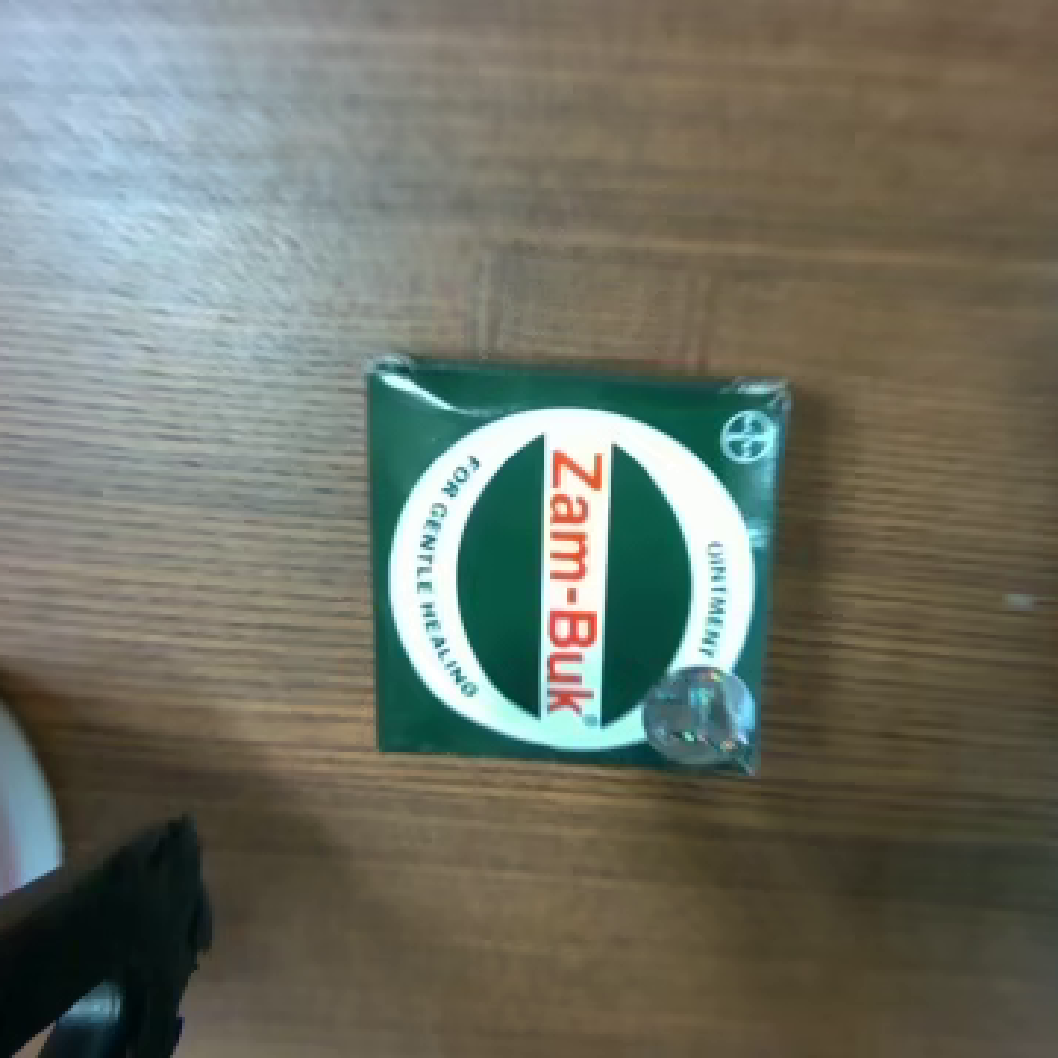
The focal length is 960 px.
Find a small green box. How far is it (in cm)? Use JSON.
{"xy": [571, 486], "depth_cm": 14.4}
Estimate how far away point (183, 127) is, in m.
0.157
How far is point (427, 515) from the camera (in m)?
0.146
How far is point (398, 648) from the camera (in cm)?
15.4
